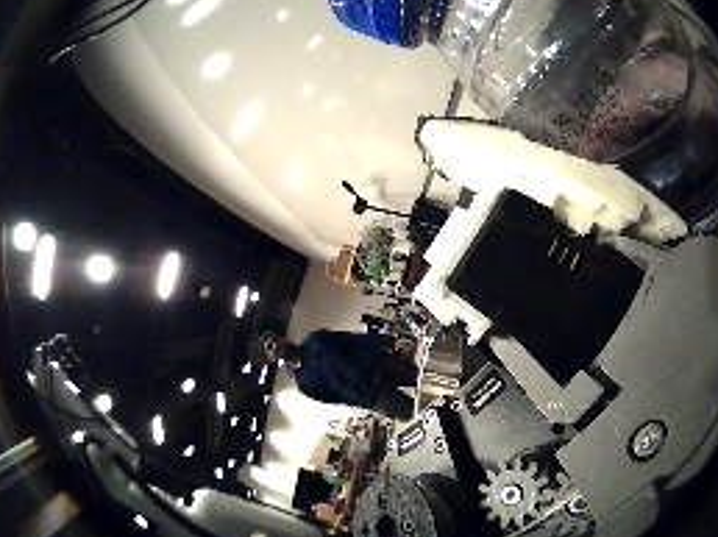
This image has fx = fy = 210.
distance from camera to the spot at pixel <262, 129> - 989 mm
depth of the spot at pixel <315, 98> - 676 mm
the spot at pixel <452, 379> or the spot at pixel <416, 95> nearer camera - the spot at pixel <452, 379>
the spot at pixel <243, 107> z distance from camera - 835 mm
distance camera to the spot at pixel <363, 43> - 395 mm
